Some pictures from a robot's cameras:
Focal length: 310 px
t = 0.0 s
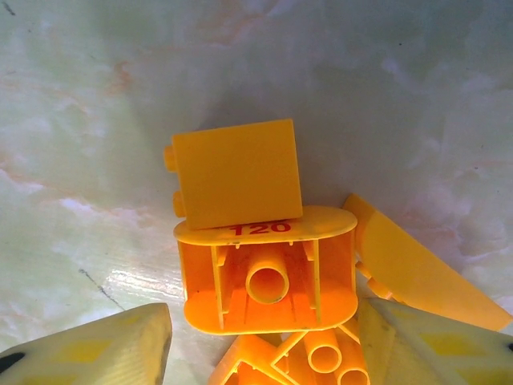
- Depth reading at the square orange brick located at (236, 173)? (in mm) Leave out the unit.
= 99
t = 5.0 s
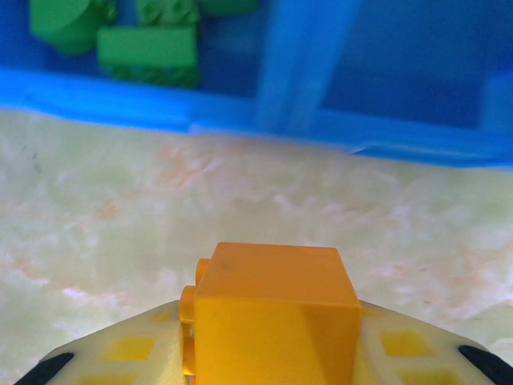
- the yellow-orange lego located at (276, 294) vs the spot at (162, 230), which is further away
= spot at (162, 230)
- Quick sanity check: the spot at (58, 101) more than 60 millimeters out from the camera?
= Yes
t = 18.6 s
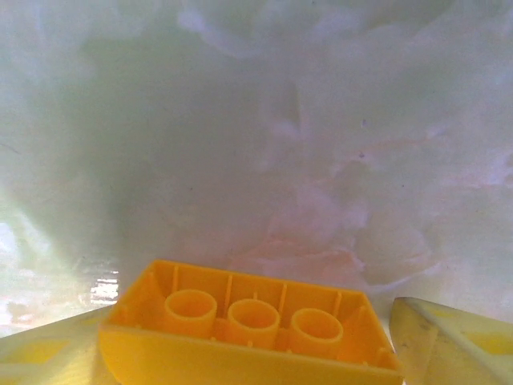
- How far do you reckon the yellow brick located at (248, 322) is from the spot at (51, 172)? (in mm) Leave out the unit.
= 69
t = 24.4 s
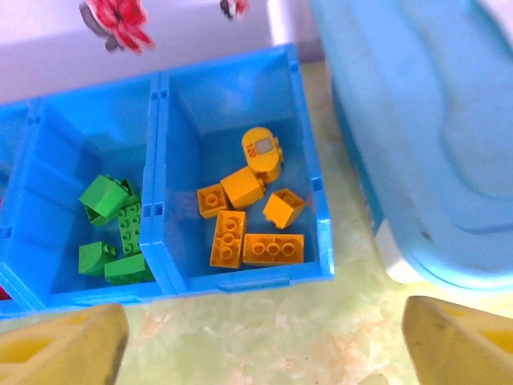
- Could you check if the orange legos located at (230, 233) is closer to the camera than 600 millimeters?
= Yes
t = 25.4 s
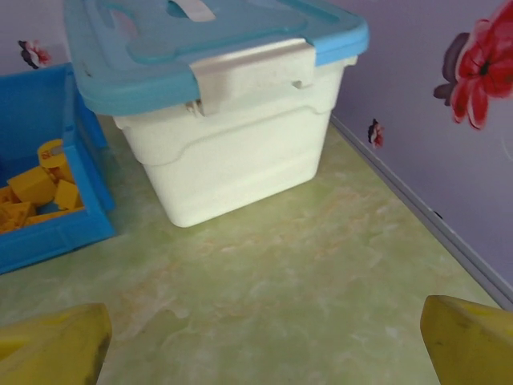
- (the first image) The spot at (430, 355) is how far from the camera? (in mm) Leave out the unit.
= 61
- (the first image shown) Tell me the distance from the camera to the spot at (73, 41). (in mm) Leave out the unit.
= 122
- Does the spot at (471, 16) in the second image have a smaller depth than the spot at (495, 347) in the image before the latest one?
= No
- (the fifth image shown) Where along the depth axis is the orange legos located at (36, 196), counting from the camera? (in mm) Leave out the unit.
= 363
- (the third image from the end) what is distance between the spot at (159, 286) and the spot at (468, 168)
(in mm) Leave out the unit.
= 90
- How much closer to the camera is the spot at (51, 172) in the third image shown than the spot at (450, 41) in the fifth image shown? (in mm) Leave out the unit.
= 236
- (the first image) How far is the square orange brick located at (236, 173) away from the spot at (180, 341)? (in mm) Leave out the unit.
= 95
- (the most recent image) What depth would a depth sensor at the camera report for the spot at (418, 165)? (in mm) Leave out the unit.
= 416
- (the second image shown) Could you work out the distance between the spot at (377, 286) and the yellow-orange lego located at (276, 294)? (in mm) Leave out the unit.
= 159
